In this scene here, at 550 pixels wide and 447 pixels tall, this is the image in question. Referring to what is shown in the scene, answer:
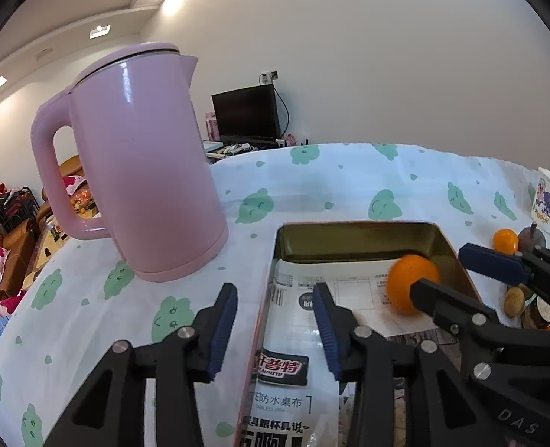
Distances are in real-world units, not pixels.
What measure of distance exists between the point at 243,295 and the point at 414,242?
165 millimetres

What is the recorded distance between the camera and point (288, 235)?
19.7 cm

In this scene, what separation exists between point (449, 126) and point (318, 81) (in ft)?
2.884

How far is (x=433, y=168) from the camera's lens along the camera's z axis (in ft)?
0.966

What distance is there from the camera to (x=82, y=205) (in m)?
1.346

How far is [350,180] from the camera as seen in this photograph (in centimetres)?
30.7

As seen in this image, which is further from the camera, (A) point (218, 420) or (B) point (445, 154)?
(B) point (445, 154)

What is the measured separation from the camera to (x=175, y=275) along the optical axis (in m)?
0.214

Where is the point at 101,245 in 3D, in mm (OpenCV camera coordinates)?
(-247, 29, 253)

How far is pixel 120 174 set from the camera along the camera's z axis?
15.8 centimetres

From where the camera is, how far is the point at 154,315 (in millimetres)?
175

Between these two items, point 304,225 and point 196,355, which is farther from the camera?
point 304,225

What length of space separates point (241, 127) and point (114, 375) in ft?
6.526

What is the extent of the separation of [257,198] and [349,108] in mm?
1281

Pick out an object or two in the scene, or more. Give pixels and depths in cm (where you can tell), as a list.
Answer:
- tall pink kettle [143, 163]: 16.2 cm
- orange [409, 281]
- metal tray [355, 225]: 18.5 cm

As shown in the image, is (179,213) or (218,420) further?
(179,213)

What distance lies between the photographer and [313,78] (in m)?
1.305

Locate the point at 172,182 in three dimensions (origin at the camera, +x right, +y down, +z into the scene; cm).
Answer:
(-9.1, -3.7, 18.5)
